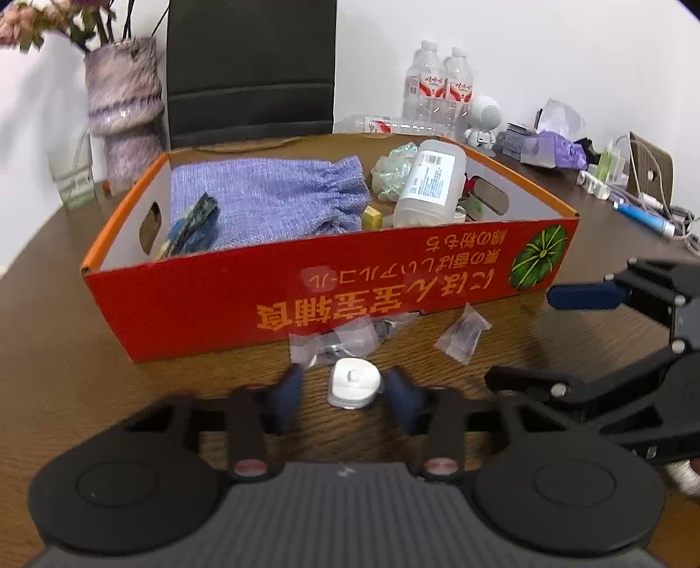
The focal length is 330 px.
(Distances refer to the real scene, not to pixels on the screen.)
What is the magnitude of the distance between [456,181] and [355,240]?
0.402ft

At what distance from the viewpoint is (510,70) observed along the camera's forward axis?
1.851 ft

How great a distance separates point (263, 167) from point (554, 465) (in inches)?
9.33

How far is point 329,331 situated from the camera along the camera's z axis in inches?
7.69

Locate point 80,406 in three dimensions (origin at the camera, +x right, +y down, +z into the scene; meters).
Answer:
(-0.163, 0.069, 0.140)

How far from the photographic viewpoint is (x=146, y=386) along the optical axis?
16.0cm

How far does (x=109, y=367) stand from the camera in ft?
0.55

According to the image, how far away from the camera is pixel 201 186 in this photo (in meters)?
0.21

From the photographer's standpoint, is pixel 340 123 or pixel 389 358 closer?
pixel 389 358

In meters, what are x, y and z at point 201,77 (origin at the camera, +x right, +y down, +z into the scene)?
(-0.214, -0.314, 0.366)

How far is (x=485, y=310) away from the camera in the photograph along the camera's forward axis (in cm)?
22.4

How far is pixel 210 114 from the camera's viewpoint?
15.94 inches

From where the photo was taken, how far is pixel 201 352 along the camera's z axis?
180 millimetres

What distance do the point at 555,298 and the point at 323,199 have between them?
178 mm

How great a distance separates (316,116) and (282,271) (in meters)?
0.40

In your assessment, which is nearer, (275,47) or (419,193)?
(419,193)

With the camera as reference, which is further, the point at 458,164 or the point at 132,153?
the point at 132,153

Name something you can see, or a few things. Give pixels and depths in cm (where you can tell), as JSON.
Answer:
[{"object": "white round cap", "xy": [353, 382], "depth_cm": 16.3}, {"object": "purple cloth", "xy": [267, 201], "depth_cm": 22.1}, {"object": "red cardboard box", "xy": [333, 302], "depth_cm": 18.2}, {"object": "clear bottle", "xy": [431, 188]}]
